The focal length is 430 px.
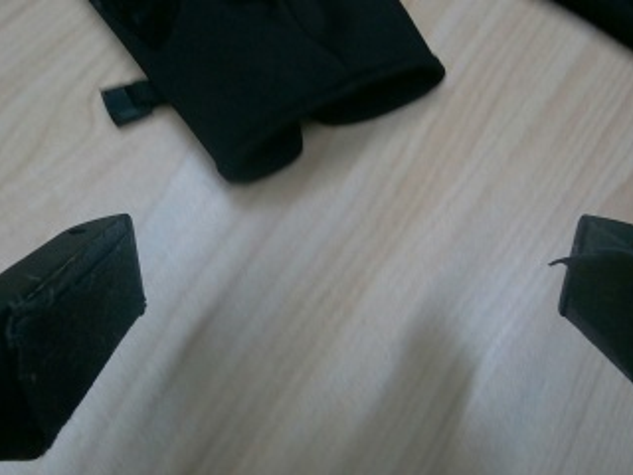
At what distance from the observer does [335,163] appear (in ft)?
0.455

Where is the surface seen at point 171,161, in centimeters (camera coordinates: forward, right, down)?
(13.5, -4.5, -2.4)

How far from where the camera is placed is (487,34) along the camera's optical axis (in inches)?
6.62

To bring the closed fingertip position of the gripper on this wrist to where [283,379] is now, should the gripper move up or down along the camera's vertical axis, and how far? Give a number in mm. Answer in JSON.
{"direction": "down", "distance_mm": 35}

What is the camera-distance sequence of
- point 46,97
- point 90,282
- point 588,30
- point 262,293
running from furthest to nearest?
1. point 588,30
2. point 46,97
3. point 262,293
4. point 90,282

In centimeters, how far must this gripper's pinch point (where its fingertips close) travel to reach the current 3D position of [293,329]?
2.9

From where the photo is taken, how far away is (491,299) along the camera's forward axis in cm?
12.5

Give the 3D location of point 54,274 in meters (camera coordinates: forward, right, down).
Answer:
(0.063, -0.038, 0.005)

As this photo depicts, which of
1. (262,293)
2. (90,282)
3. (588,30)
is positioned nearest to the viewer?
(90,282)

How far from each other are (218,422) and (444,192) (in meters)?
0.094

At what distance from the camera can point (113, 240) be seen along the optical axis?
3.01 inches

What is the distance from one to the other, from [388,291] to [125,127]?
98 mm

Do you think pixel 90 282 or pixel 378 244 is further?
pixel 378 244

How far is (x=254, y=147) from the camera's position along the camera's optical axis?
0.388 feet

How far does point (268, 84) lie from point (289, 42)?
18 millimetres

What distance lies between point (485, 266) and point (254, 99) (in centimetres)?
8.4

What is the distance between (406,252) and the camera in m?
0.129

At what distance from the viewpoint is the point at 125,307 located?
80 mm

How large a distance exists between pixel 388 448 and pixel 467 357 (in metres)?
0.033

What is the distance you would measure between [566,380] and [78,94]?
6.85 inches

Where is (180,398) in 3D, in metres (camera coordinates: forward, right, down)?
(0.108, -0.034, 0.041)

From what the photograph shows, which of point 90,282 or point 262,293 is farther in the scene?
point 262,293

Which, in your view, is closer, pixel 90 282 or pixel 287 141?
pixel 90 282

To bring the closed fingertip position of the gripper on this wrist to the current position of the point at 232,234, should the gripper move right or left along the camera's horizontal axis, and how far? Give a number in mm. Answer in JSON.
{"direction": "left", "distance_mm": 36}

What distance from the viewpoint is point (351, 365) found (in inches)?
4.52

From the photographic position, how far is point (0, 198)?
126mm

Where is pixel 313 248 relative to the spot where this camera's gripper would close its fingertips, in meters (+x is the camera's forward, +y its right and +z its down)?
(0.015, -0.012, 0.001)
